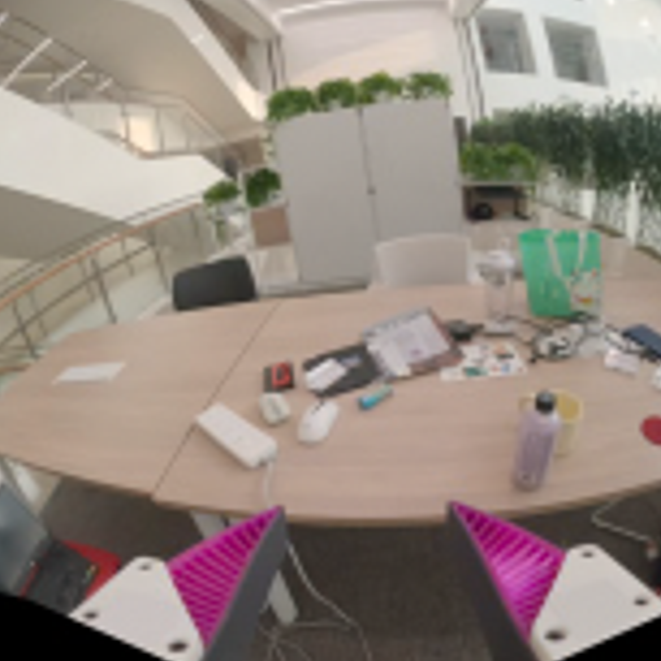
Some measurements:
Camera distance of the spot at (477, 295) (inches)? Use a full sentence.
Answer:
The camera sees the spot at (477, 295) at a depth of 49 inches.
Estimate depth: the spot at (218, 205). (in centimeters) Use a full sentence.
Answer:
From where the picture was taken, the spot at (218, 205) is about 345 centimeters away.
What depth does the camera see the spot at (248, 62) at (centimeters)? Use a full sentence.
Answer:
In this image, the depth of the spot at (248, 62) is roughly 651 centimeters.
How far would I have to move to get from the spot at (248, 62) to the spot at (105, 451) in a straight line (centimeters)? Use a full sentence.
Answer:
The direct distance between the spot at (248, 62) and the spot at (105, 451) works out to 852 centimeters.
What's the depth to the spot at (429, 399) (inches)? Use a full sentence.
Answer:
The range from the camera to the spot at (429, 399) is 31 inches.
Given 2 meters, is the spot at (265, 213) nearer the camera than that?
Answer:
No
